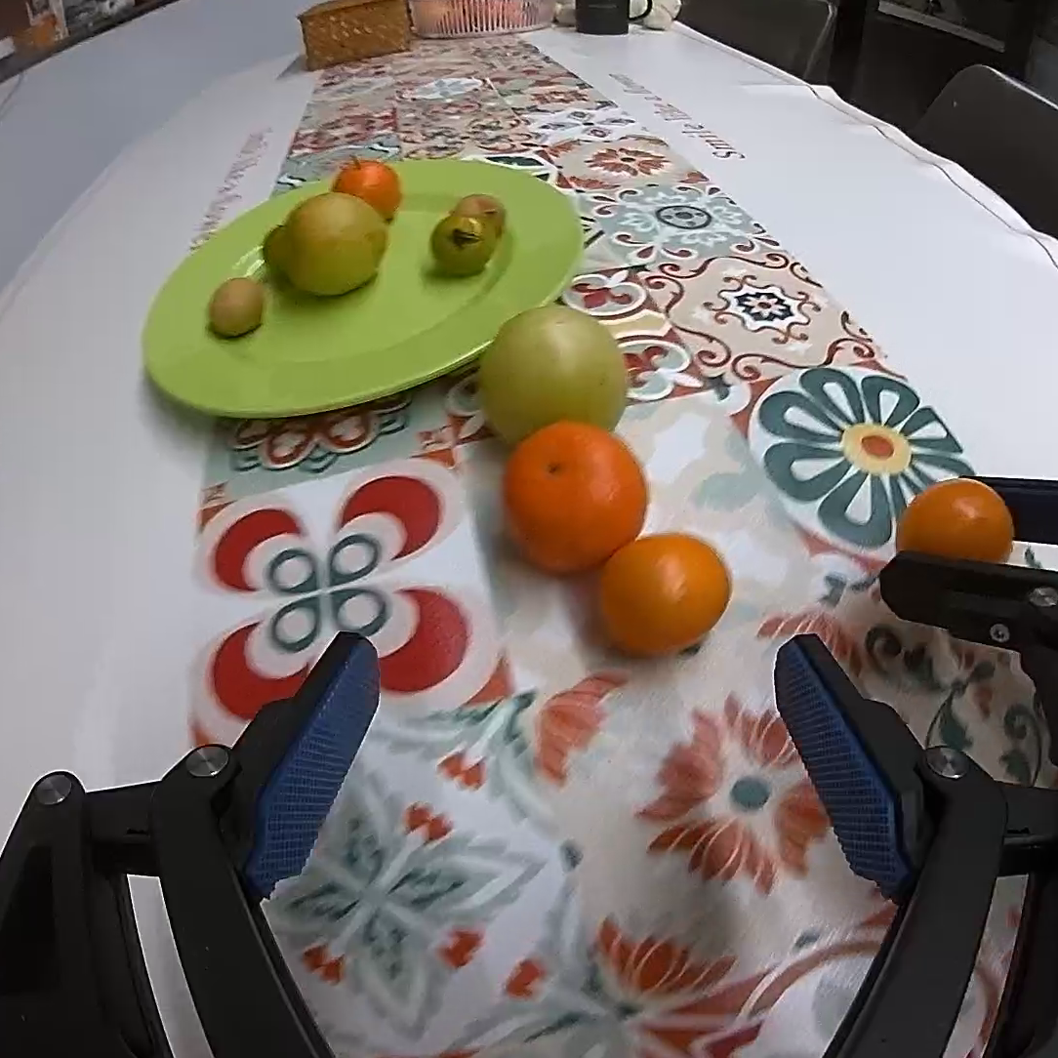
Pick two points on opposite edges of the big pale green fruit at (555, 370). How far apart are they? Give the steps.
Physical span ≈ 4.6 cm
Endpoints: (480, 382), (622, 360)
Span in pixels = sqrt((622 - 480)^2 + (382 - 360)^2) = 144 px
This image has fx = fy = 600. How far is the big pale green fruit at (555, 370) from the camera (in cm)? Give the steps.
Distance = focal length * physical span / span in pixels = 600 * 4.6 / 144 = 19.2 cm
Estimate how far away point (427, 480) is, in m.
0.198
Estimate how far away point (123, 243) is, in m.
0.344
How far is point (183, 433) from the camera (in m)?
0.214
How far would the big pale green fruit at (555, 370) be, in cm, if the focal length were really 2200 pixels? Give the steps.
Distance = focal length * physical span / span in pixels = 2200 * 4.6 / 144 = 70.3 cm
